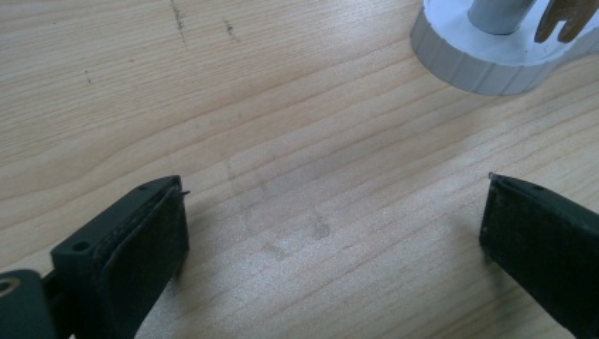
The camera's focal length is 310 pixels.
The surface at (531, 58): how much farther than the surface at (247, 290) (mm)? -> ~23 mm
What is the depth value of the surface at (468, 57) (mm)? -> ~112 mm
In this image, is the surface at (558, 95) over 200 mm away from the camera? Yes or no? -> no
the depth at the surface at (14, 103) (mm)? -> ~119 mm
